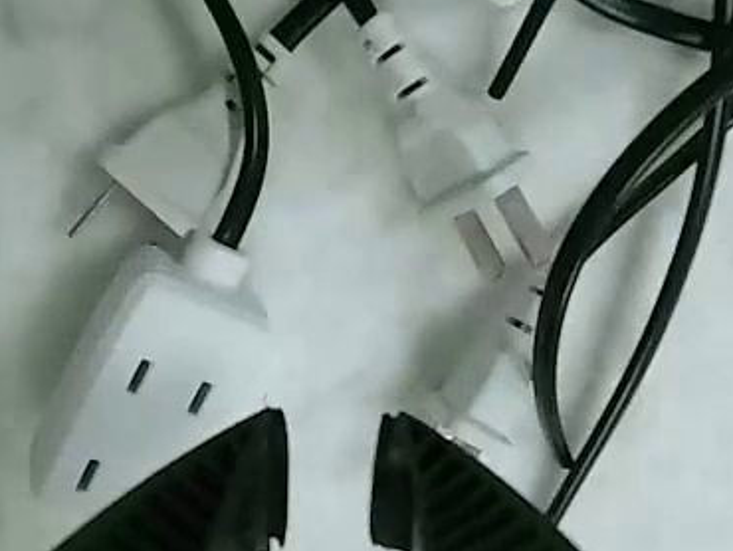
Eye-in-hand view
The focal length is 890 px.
> Which is at less depth: the spot at (531, 482) or the white outlet socket near (143, 377)?
white outlet socket near (143, 377)
> Estimate how far from the lens the white two-prong plug near (460, 163) is. Use millimetres. Digits only.
173
> Determine whether the spot at (652, 548) is positioned at a distance of less than 400 millimeters from the camera. Answer yes or no.
Yes.
